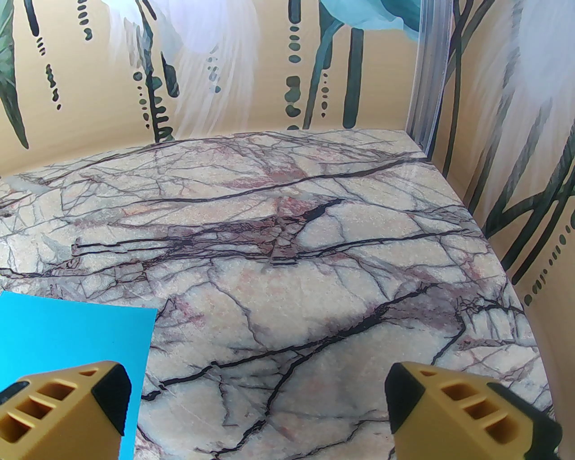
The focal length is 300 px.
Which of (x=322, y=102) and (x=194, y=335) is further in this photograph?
(x=322, y=102)

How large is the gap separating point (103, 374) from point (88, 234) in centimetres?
24.2

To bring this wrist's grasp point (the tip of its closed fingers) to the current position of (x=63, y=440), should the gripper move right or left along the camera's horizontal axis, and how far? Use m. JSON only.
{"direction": "left", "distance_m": 0.051}

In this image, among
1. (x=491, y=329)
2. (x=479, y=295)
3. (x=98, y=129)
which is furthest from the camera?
(x=98, y=129)

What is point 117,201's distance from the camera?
31.1 cm

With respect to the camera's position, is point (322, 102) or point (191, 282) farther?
point (322, 102)

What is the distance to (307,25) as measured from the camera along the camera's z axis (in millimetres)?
322

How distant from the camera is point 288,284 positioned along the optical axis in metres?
0.226

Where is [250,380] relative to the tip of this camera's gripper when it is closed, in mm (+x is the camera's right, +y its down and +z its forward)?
(-8, 44, 84)

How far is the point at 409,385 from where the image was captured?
76 mm

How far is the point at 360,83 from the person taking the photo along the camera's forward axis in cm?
38.3

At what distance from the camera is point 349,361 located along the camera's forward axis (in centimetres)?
17.8

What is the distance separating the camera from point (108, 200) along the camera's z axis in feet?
1.030

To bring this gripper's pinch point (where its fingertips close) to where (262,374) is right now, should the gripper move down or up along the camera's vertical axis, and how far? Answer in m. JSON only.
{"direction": "down", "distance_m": 0.041}

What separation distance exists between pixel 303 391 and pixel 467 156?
0.363 m

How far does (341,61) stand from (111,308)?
0.406 meters

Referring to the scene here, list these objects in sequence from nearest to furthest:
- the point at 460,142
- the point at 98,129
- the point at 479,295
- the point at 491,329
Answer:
1. the point at 491,329
2. the point at 479,295
3. the point at 460,142
4. the point at 98,129

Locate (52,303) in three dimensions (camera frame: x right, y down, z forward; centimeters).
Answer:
(-18.6, 6.4, 21.5)

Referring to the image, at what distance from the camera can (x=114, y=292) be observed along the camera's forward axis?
0.225m

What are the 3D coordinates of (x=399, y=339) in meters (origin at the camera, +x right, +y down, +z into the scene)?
(0.098, 0.075, 0.186)

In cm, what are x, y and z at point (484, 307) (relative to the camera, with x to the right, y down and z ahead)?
(18.8, 6.3, 19.2)

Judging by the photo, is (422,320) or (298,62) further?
(298,62)

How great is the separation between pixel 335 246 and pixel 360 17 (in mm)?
318

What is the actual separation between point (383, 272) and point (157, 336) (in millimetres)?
180

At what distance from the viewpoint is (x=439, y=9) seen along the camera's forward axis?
10.53 inches

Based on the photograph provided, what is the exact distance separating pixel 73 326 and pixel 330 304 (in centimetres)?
20.4

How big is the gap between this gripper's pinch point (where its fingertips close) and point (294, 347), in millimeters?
105
